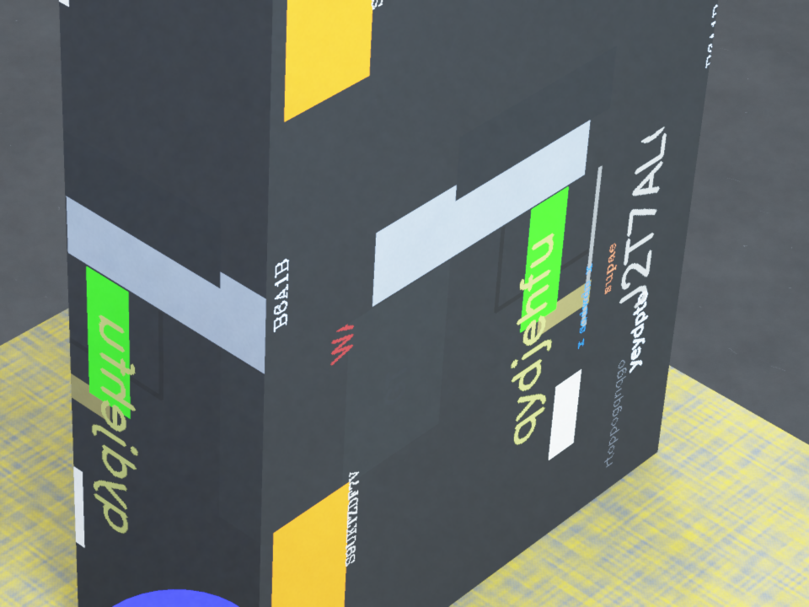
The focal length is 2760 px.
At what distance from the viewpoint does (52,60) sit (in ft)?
8.04

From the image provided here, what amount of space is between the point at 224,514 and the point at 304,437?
0.087ft

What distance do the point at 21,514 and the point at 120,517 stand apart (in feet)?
0.23

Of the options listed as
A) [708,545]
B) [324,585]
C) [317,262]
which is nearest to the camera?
[317,262]

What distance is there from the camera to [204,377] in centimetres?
57.6

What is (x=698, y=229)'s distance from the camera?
2.29m

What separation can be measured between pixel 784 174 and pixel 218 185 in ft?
6.08

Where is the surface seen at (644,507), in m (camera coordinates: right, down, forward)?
(0.061, 0.052, 0.701)

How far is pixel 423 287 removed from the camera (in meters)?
0.59

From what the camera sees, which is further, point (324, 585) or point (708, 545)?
point (708, 545)

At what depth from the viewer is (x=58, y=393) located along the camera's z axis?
0.73m

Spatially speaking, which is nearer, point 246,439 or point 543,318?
point 246,439

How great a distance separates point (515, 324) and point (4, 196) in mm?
1689

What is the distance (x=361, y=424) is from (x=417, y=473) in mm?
33

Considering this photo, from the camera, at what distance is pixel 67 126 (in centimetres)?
57.1

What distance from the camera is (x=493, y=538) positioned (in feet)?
2.19

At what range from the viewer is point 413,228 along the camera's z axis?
58.0 centimetres

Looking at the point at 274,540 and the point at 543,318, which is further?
the point at 543,318

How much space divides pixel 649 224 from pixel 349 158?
0.425 ft

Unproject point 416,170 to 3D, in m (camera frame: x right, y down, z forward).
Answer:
(0.003, -0.027, 0.571)

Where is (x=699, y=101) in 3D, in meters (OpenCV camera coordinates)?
(0.070, -0.048, 0.651)

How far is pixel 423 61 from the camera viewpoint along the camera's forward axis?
55.5cm

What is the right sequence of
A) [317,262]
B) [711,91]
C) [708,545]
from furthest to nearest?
[711,91] > [708,545] > [317,262]
